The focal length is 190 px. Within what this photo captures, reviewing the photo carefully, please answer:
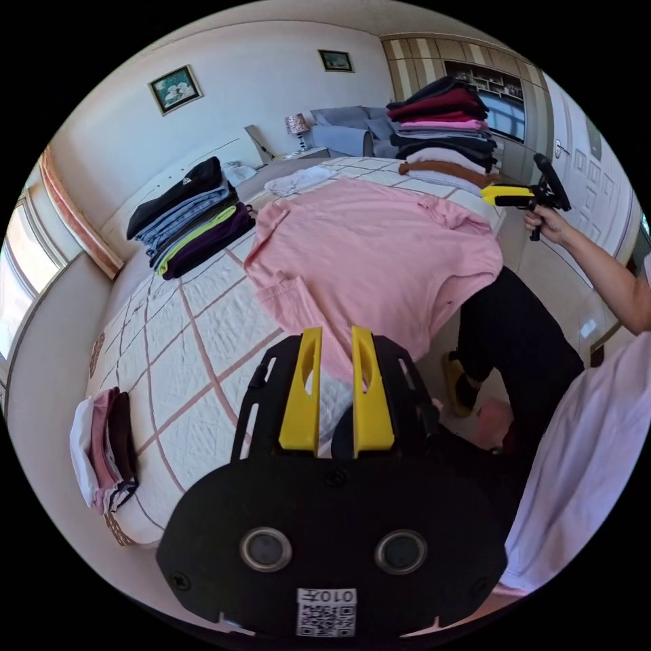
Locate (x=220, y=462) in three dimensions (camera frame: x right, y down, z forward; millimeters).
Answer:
(-167, 202, 225)

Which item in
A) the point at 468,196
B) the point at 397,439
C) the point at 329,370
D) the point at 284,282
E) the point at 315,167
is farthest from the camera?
the point at 315,167

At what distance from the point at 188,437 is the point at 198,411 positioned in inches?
2.07

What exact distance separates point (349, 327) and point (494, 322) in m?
0.347

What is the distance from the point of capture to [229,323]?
1.133 ft

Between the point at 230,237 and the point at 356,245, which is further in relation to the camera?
the point at 230,237

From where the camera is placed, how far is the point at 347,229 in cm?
42.0

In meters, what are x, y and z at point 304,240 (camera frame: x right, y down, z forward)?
(-0.060, -0.221, 0.430)

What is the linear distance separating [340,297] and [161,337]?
48.1cm

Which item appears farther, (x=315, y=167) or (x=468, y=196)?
(x=315, y=167)

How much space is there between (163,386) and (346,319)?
0.407m

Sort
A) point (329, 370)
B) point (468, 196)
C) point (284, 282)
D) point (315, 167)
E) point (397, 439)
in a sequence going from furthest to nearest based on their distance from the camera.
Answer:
point (315, 167)
point (468, 196)
point (284, 282)
point (329, 370)
point (397, 439)

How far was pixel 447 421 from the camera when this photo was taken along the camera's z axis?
0.662m

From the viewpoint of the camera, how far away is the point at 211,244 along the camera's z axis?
537 mm

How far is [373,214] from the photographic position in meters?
0.437

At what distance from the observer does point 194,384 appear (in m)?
0.289

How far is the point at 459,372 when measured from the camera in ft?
2.229

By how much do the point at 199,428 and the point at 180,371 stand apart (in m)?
0.135

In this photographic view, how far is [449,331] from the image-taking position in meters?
0.852

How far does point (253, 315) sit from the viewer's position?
339mm

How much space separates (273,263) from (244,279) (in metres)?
0.078

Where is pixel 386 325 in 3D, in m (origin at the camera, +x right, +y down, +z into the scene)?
(0.093, -0.010, 0.296)

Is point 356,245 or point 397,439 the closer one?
point 397,439
